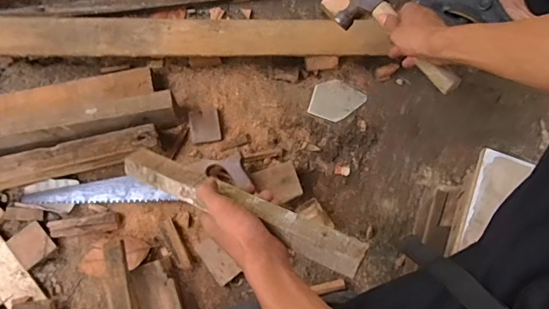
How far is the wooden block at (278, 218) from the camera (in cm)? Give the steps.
Opposite edges: (129, 154), (361, 262)
Actual size ~ 28.8 cm
Size in the image = sqrt((361 - 129)**2 + (262 - 154)**2) = 256 px
Focal length ~ 460 px
Depth = focal length * actual size / size in the image = 460 * 28.8 / 256 = 51.8 cm
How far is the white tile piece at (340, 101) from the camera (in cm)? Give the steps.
Opposite edges: (314, 87), (363, 104)
Actual size ~ 9.6 cm
Size in the image = sqrt((363 - 314)**2 + (104 - 87)**2) = 52 px
Depth = focal length * actual size / size in the image = 460 * 9.6 / 52 = 84.9 cm
